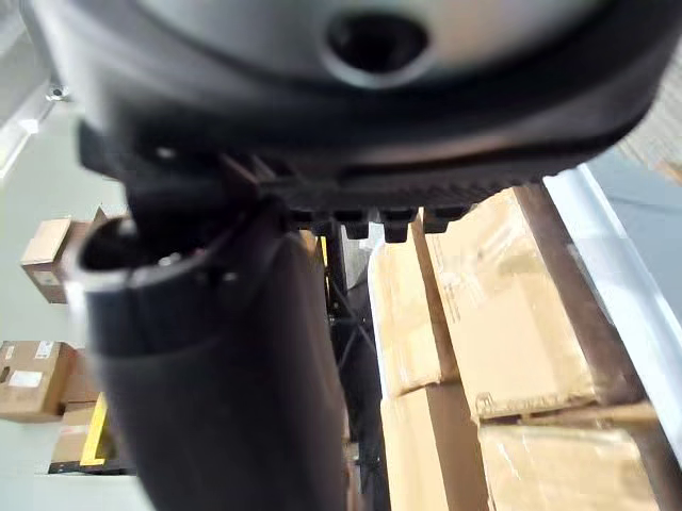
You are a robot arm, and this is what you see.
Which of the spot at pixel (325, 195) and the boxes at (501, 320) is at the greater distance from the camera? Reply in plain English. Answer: The boxes at (501, 320), I'd say.
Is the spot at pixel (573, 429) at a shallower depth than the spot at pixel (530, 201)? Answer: Yes.
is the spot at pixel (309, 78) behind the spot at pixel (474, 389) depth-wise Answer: No.
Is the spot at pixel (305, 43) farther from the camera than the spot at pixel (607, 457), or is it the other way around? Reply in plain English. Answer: That would be the spot at pixel (607, 457).
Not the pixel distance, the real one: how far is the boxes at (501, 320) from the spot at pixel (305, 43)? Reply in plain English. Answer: ~286 mm
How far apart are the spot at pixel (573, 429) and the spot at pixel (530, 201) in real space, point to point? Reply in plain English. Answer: Best guess: 168 mm.
